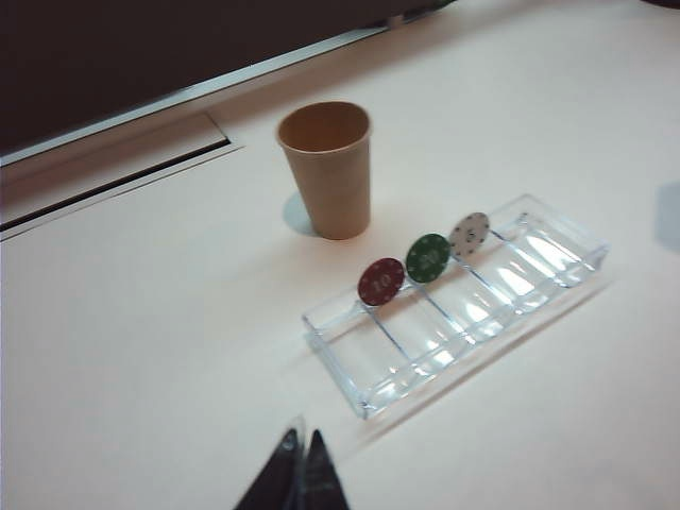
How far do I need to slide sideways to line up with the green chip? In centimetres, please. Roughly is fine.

right by 6

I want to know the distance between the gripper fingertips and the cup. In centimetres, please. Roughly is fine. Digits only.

27

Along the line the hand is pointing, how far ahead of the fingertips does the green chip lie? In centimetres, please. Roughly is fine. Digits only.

24

